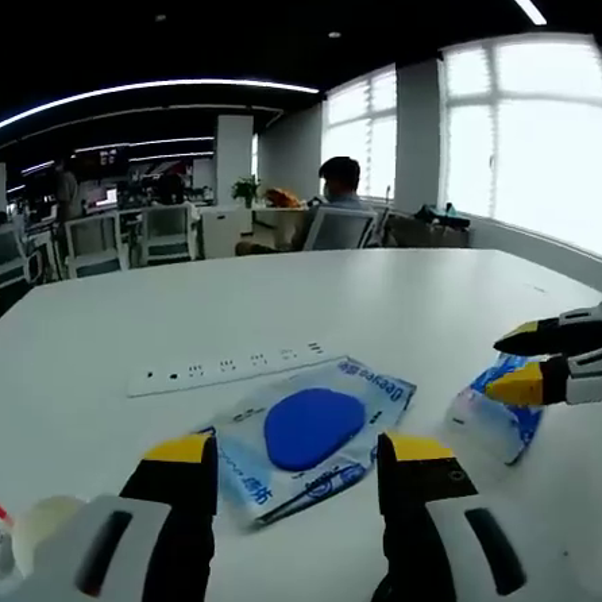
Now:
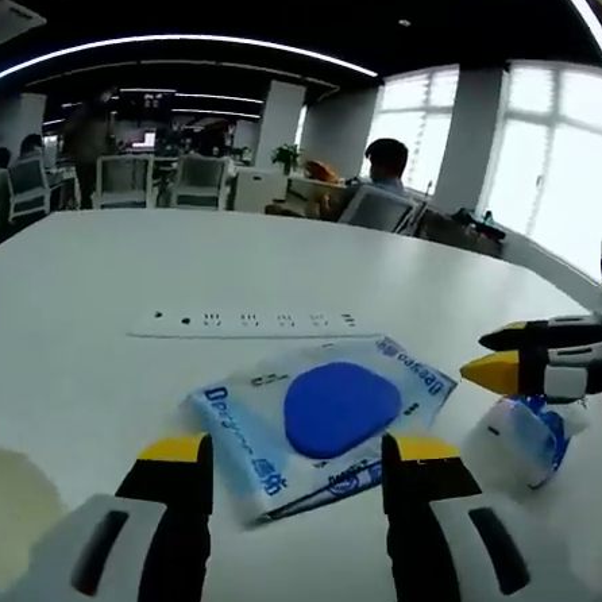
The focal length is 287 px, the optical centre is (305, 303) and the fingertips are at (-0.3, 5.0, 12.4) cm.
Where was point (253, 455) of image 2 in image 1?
[243, 475]
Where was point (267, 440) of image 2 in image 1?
[253, 463]
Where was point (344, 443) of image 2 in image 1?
[318, 455]
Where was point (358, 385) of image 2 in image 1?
[326, 405]
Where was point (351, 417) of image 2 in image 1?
[322, 433]
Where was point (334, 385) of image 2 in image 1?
[305, 408]
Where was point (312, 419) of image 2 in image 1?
[289, 439]
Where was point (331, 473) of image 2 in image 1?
[307, 480]
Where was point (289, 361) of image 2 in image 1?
[264, 395]
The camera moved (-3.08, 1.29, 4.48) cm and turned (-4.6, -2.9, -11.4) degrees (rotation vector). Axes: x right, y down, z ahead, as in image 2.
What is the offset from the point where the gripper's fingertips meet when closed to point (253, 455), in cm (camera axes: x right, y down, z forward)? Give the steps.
Same point in image 1: (243, 475)
Lens distortion: too large to triangulate
Depth by eye ≈ 16.3 cm
Right of the camera ≈ -3.4 cm
Down from the camera ≈ 9.7 cm
From the fingertips = (right, down, depth) − fingertips = (-3.4, 9.7, 16.3) − (-0.3, 5.0, 12.4) = (-3.1, 4.7, 3.9) cm
Between the fingers? no
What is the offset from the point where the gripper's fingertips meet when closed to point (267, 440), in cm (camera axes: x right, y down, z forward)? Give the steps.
Same point in image 1: (253, 463)
Lens distortion: too large to triangulate
Depth by eye ≈ 17.9 cm
Right of the camera ≈ -2.6 cm
Down from the camera ≈ 9.4 cm
From the fingertips = (right, down, depth) − fingertips = (-2.6, 9.4, 17.9) − (-0.3, 5.0, 12.4) = (-2.3, 4.4, 5.5) cm
Between the fingers? no
